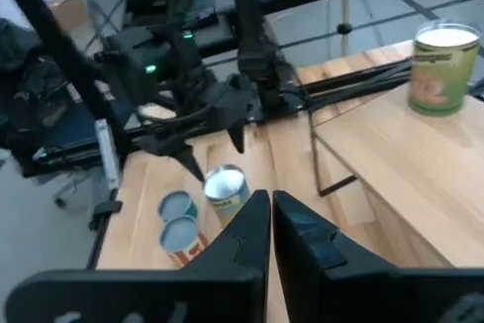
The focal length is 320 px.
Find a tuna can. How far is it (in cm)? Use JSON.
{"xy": [182, 240], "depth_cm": 48.4}
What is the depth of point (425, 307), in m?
0.035
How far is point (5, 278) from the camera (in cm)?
159.7
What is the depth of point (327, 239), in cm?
7.0
